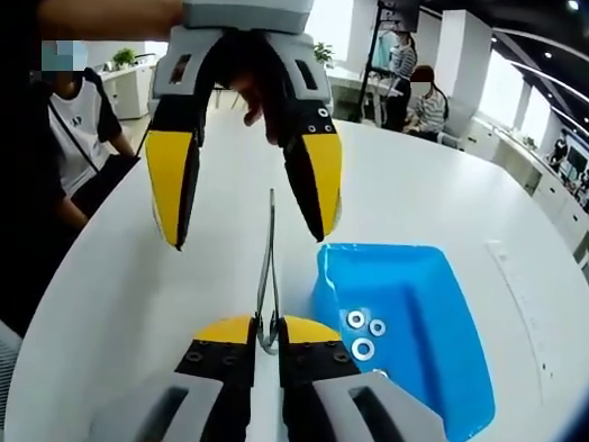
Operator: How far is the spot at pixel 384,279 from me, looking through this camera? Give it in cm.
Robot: It's about 20.5 centimeters away.
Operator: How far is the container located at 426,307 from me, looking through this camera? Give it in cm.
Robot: It's about 18.8 centimeters away.
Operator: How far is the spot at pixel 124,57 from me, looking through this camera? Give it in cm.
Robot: It's about 210.7 centimeters away.
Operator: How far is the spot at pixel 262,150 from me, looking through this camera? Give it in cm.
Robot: It's about 40.0 centimeters away.
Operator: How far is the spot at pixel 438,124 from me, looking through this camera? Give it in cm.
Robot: It's about 168.3 centimeters away.
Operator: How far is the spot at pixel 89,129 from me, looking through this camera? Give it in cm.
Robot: It's about 53.0 centimeters away.
